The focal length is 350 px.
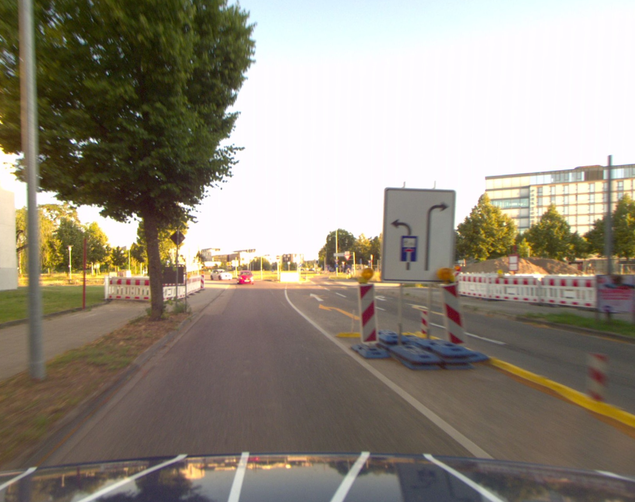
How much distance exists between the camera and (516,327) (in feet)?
36.4

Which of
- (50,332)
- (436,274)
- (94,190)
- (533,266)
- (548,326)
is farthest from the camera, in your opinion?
(533,266)

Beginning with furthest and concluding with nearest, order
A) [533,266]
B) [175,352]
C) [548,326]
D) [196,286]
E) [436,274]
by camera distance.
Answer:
1. [533,266]
2. [196,286]
3. [548,326]
4. [175,352]
5. [436,274]

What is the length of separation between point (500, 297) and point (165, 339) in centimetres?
1352

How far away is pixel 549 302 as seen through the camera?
14385 mm

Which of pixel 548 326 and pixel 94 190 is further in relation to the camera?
pixel 548 326

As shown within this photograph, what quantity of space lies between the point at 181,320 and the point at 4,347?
16.6 ft

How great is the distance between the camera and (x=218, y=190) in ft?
33.2

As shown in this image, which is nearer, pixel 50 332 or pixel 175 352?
pixel 175 352

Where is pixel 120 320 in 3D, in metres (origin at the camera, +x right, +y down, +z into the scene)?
(-6.34, 2.19, 10.13)

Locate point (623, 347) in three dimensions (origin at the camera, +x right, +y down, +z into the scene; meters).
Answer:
(6.01, 2.03, 8.61)

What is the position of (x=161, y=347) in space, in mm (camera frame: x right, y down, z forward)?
(-3381, 2058, 6927)

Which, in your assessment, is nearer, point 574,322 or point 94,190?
point 94,190

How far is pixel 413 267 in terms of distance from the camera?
6.38 metres

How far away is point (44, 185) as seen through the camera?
22.1ft

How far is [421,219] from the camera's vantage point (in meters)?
6.42

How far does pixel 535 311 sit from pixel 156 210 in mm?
12888

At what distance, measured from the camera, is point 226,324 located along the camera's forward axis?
34.7 feet

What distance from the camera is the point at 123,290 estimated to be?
14386mm

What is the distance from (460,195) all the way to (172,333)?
6.92m

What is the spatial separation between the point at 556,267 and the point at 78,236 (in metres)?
58.3

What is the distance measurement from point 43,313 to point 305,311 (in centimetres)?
947

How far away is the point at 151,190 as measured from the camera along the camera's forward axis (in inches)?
319
